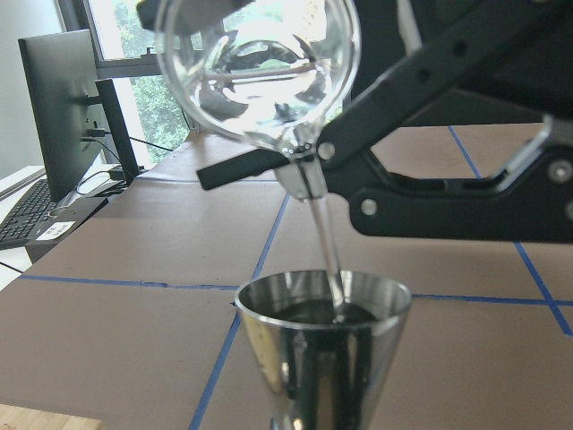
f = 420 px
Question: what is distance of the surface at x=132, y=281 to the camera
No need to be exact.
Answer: 650 mm

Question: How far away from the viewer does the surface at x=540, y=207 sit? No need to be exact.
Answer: 116 mm

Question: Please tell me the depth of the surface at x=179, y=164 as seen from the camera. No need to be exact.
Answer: 1122 mm

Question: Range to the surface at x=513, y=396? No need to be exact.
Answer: 414 mm

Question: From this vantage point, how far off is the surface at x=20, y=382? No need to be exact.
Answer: 483 mm

